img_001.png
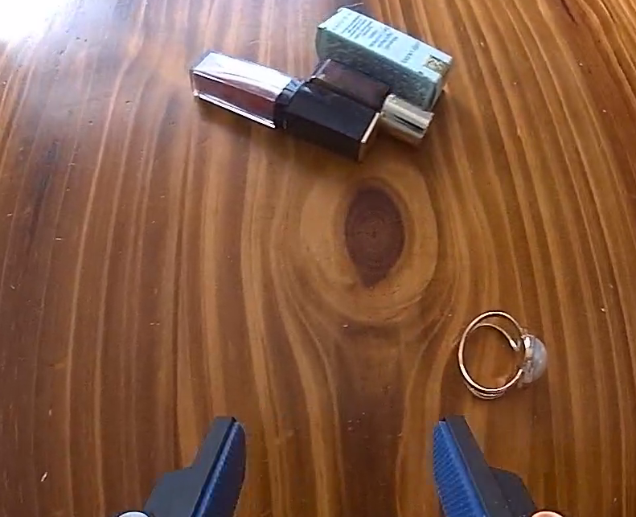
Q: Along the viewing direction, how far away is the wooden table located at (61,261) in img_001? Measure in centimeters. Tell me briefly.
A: 19.6 cm from the camera.
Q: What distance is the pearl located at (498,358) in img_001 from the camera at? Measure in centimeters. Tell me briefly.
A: Approximately 19.4 cm.
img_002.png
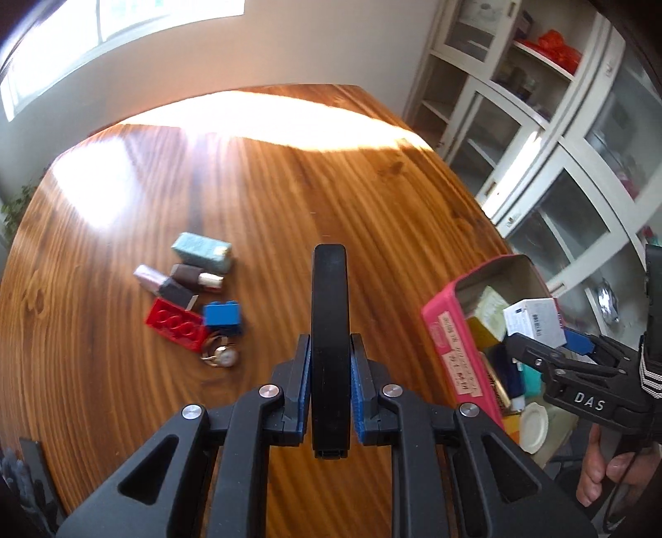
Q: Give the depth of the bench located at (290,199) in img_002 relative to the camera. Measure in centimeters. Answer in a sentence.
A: I'd say 32.3 cm.
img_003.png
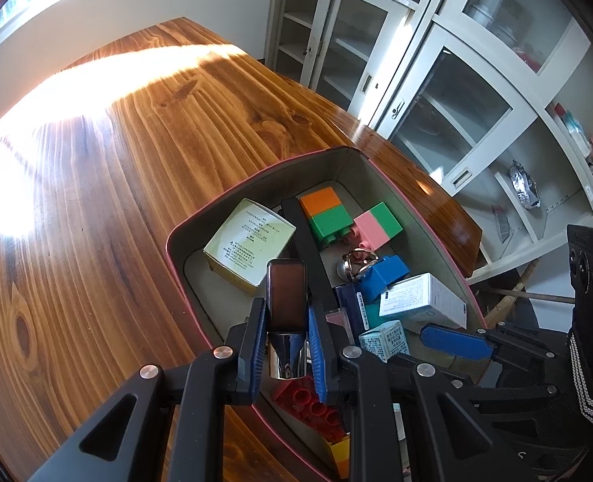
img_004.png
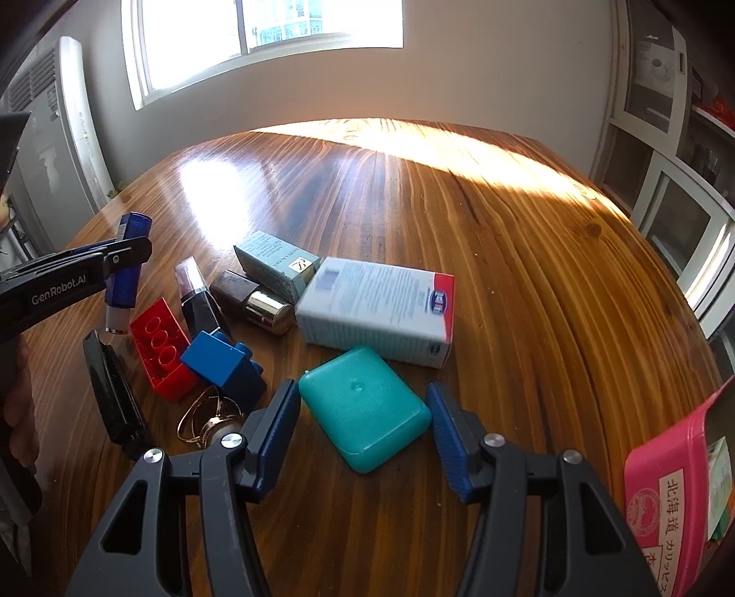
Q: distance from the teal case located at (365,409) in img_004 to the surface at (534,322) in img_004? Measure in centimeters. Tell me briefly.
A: Straight line: 12.2 cm.
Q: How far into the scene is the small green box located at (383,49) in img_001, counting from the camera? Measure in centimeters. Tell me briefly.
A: Depth: 22.2 cm.
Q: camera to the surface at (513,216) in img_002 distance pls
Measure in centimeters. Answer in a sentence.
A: I'd say 84.7 cm.
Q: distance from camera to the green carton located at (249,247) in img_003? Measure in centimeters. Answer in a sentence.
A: It's roughly 15.6 cm from the lens.
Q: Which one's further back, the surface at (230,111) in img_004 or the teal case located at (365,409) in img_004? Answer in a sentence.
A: The surface at (230,111) in img_004 is further.
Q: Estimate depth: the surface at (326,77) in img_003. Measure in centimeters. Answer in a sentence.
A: It's 105.8 cm away.
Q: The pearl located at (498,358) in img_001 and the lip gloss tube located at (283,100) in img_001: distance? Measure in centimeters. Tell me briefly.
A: Close to 14.4 cm.
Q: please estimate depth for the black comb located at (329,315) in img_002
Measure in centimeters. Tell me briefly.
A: Depth: 10.5 cm.
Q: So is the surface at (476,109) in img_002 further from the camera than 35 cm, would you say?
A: Yes.
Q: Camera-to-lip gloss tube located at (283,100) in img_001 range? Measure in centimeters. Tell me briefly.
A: Estimated at 20.9 cm.
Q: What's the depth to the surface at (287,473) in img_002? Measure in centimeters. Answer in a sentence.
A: That's 17.1 cm.
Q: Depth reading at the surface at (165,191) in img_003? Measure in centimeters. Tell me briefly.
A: 21.1 cm or so.
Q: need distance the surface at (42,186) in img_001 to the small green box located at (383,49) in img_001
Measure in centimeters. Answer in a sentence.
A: My estimate is 17.6 cm.
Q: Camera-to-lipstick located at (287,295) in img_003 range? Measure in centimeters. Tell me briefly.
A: Somewhere near 11.4 cm.
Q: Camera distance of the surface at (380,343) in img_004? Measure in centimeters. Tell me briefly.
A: Looks like 13.2 cm.
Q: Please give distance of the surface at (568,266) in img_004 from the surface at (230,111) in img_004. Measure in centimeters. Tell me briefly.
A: Around 134.8 cm.
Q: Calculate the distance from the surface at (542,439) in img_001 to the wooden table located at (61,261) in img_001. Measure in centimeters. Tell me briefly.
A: 22.0 cm
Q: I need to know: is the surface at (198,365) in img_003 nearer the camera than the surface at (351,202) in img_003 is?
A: Yes.
